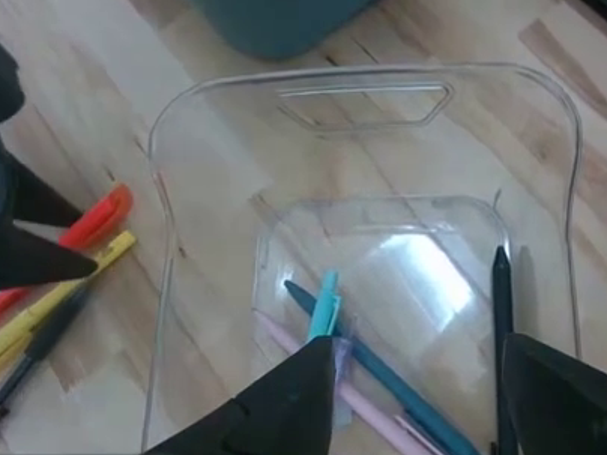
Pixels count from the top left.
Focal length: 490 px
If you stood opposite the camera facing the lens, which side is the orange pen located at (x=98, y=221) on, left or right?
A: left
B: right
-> B
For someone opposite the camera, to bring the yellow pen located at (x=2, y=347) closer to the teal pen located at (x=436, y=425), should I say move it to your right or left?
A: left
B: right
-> A
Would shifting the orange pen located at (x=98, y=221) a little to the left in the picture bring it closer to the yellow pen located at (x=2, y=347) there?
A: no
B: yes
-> B
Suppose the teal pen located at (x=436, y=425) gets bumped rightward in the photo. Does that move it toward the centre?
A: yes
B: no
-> B
